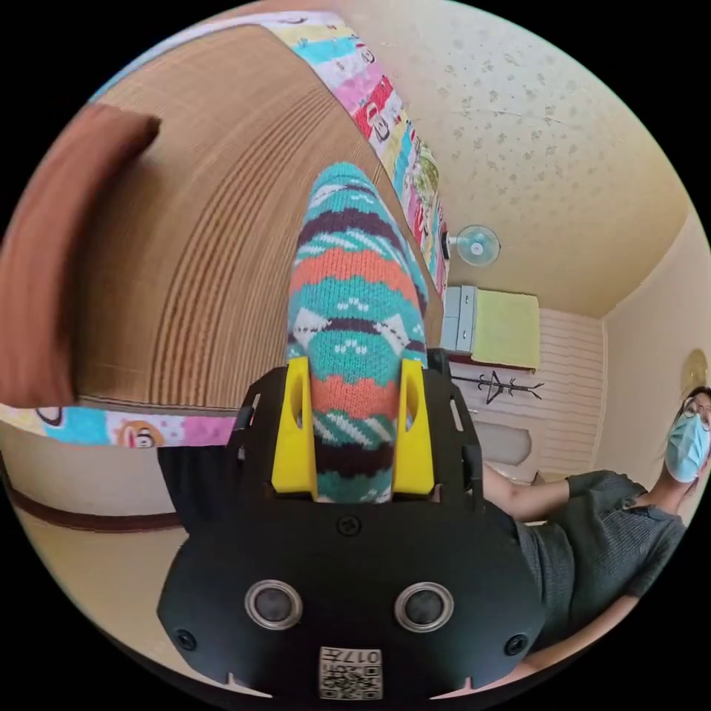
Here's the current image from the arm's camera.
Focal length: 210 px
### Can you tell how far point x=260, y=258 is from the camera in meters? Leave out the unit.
0.27

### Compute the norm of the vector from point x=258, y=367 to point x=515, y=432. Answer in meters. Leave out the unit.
2.96

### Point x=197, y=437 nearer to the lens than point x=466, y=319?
yes

